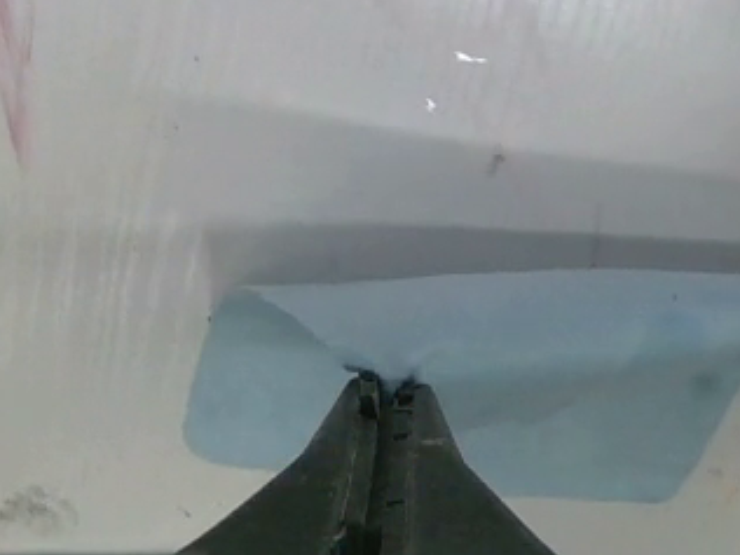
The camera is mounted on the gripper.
(1) please estimate depth for pixel (610, 92)
a) 0.206 meters
b) 0.357 meters
Solution: a
(2) what is distance of pixel (717, 94) to the camera
a) 0.108 meters
b) 0.213 meters
c) 0.077 meters
d) 0.152 meters
Solution: b
(3) Can you tell me which is farther away, pixel (343, 525) or pixel (570, 263)?
a) pixel (343, 525)
b) pixel (570, 263)
Solution: b
(4) What is the depth value of pixel (471, 29)?
a) 0.863 meters
b) 0.409 meters
c) 0.194 meters
Solution: c
(5) How much distance separates the camera from pixel (350, 76)?
a) 0.372 meters
b) 0.098 meters
c) 0.051 meters
d) 0.191 meters
Solution: d
